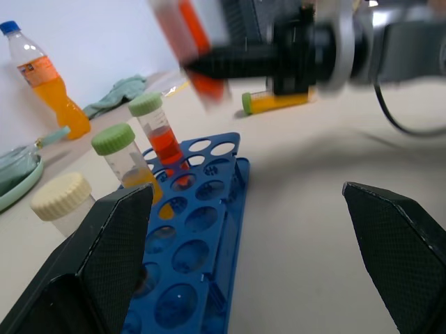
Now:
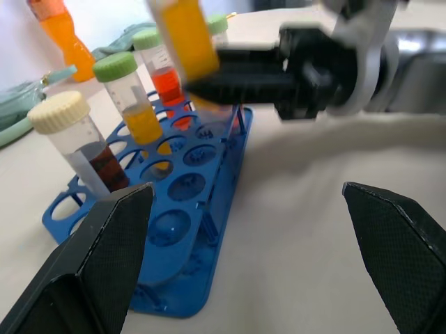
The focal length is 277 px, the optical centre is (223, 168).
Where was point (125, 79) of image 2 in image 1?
[123, 149]
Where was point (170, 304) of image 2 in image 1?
out of view
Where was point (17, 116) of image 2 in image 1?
[11, 182]
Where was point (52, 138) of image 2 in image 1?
[55, 223]
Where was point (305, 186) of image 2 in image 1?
[308, 239]
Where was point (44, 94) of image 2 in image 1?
[38, 157]
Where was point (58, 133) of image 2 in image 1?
[61, 218]
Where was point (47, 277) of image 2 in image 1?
on the gripper
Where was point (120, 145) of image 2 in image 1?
hidden
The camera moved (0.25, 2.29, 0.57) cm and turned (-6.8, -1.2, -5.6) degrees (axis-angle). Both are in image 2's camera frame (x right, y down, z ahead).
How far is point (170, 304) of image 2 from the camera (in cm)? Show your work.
In image 1: out of view, so can't triangulate
Estimated depth: about 17.4 cm
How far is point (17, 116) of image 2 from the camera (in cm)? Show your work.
In image 1: (11, 182)
Lens distortion: too large to triangulate
Estimated depth: about 47.7 cm
